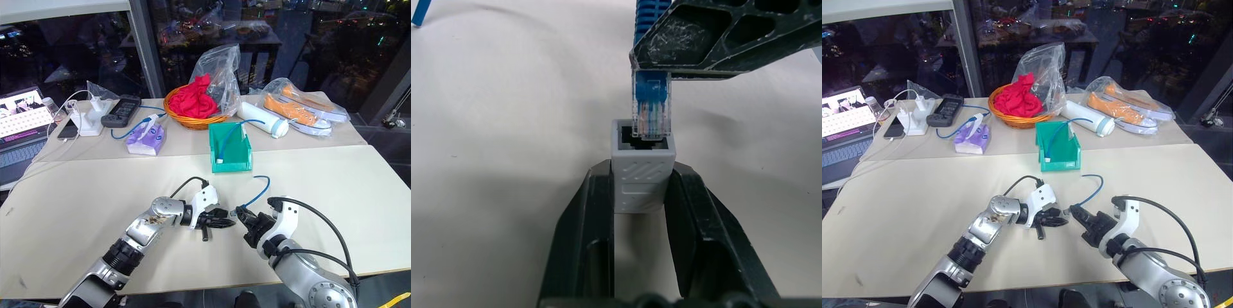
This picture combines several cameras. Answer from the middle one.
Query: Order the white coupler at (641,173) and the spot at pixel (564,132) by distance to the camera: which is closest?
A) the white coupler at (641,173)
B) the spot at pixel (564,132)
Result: A
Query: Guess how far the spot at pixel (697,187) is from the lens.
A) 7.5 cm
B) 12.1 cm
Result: A
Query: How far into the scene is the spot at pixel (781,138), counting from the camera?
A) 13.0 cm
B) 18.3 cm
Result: A
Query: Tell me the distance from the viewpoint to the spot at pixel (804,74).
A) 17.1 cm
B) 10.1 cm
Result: A
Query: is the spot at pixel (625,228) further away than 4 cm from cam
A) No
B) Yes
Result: B
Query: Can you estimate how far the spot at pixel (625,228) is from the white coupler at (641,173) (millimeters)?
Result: 25 mm
